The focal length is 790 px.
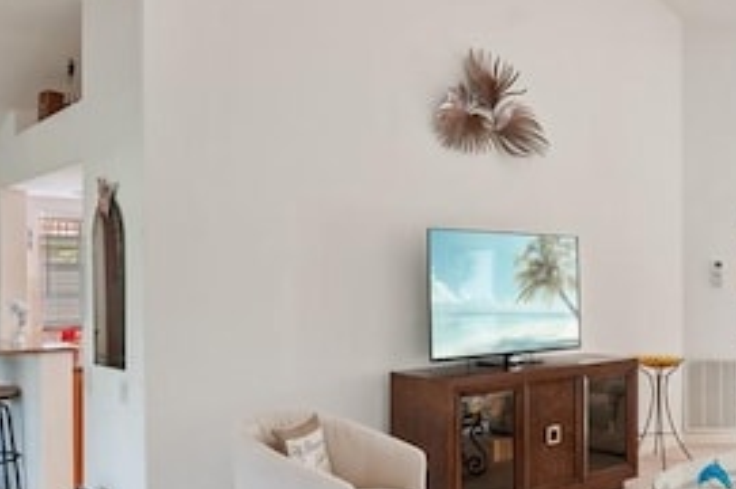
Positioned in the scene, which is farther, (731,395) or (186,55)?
(731,395)

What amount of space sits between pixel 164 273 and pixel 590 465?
2832 millimetres

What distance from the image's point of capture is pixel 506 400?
174 inches

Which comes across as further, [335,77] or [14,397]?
[14,397]

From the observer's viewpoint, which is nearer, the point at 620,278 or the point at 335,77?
the point at 335,77

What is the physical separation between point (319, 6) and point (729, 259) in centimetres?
402

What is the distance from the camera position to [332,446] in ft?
12.6

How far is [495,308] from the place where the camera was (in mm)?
4758

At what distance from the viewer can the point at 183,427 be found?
386 centimetres

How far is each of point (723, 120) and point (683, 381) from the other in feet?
7.26

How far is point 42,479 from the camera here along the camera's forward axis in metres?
5.18

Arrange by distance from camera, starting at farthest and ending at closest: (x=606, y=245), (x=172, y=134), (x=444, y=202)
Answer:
(x=606, y=245)
(x=444, y=202)
(x=172, y=134)

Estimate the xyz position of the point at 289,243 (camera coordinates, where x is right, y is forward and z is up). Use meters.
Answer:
(-0.39, 4.24, 0.00)

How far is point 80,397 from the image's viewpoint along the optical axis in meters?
5.46

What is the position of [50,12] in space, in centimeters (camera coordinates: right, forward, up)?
(-175, 475, 130)

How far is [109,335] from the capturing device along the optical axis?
420 centimetres

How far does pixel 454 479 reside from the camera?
415 centimetres

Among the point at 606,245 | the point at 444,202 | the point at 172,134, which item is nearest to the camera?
the point at 172,134

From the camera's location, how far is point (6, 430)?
581 cm

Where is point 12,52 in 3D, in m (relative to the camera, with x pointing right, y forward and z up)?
(-2.15, 5.23, 1.17)

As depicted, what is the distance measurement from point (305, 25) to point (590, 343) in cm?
309

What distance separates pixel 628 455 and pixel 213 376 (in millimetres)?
2761

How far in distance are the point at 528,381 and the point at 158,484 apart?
79.1 inches
